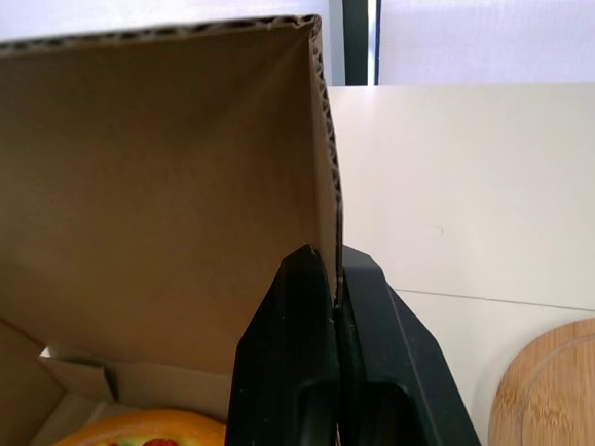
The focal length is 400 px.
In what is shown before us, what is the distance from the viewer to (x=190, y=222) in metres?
0.106

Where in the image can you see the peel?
(566, 381)

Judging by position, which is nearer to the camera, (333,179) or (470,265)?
(333,179)

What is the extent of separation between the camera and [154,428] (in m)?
0.212

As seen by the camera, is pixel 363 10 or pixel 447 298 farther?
pixel 363 10

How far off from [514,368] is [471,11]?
26.16 inches

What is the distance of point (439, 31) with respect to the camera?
726 mm

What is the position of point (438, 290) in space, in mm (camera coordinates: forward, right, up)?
(299, 104, -50)

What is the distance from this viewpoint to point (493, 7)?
26.81 inches

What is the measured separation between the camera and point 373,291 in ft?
0.233

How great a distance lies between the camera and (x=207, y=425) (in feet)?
0.702

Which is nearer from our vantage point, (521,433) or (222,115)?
(222,115)

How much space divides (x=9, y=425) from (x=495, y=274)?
1.085 ft

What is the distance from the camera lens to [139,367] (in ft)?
0.745

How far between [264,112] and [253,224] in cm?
3.3

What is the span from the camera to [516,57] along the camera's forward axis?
2.365ft

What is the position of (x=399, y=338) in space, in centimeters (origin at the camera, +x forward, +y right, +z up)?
(6.4, 1.6, -1.8)

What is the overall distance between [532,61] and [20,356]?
0.843m
